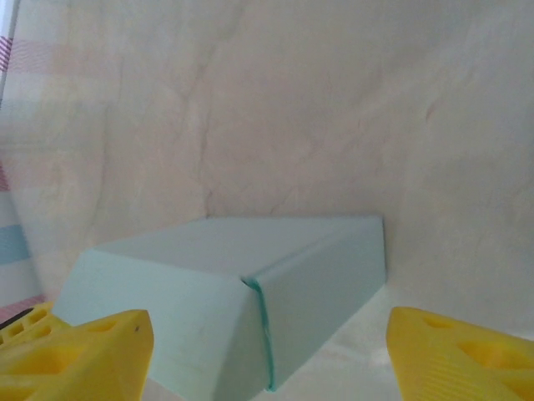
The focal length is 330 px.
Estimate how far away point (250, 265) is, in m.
0.124
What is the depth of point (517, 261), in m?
0.144
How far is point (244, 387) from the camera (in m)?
0.105
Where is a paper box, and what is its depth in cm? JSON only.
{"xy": [251, 251], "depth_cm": 14.3}
